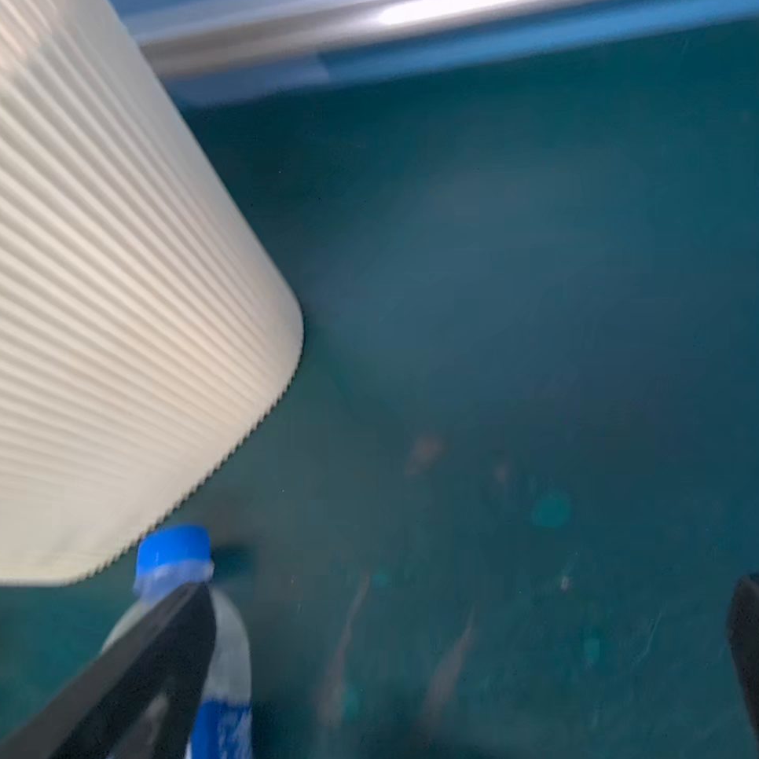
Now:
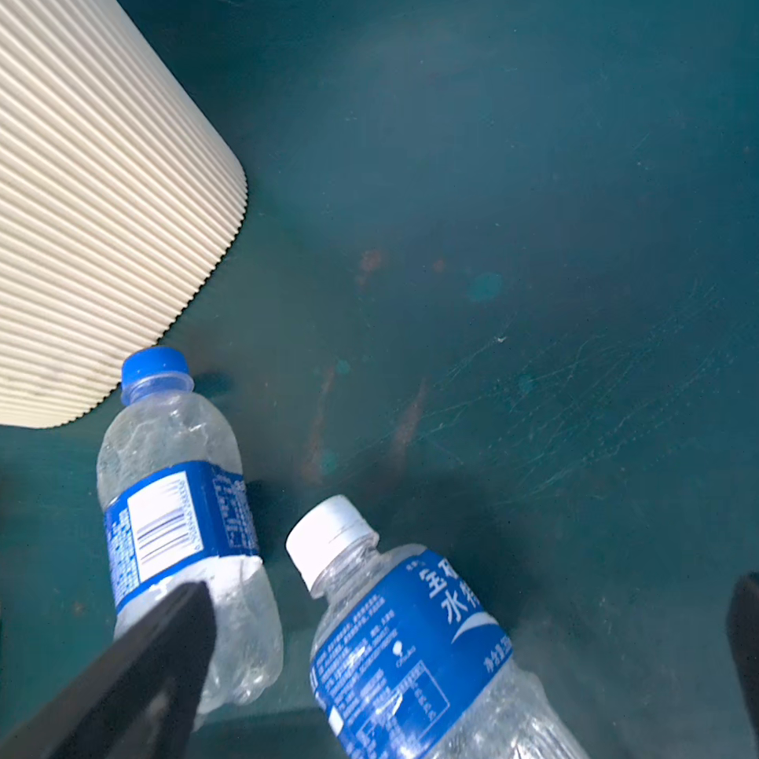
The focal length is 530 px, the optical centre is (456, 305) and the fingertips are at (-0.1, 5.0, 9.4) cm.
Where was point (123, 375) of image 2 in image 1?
[139, 555]
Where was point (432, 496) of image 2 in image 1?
out of view
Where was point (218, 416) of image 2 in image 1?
[233, 616]
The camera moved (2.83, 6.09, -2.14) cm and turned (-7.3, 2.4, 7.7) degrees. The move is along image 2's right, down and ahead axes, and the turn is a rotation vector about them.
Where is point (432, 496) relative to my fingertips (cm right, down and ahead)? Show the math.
Same point in image 1: out of view, so can't triangulate
Estimated depth ≈ 25.1 cm
Right of the camera ≈ -1.1 cm
Down from the camera ≈ 8.5 cm
From the fingertips = (right, down, depth) - fingertips = (-1.1, 8.5, 25.1) - (-0.1, 5.0, 9.4) = (-1.0, 3.5, 15.7) cm
Is that point where the fingertips would close? no
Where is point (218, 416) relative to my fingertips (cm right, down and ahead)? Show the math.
Same point in image 1: (233, 616)
Lens distortion: small
Corrected for the turn = (233, 616) rotated by (7.3, -2.4, -7.7) degrees = (260, 562)
Shift in y = 562 - 416 = 146 px
Pixels from centre = 562 - 305 = 257 px
Depth = (focal length · move down - pixels from centre · move ahead) / shift = (530 · 6.09 - 257 · (-2.14)) / 146 = (3227.7 - (-549.98)) / 146 = 3777.68 / 146 = 25.9 cm
Right of the camera ≈ -11.7 cm
Down from the camera ≈ 5.1 cm
From the fingertips = (right, down, depth) - fingertips = (-11.7, 5.1, 25.9) - (-0.1, 5.0, 9.4) = (-11.6, 0.1, 16.5) cm
Is that point where the fingertips would close? no
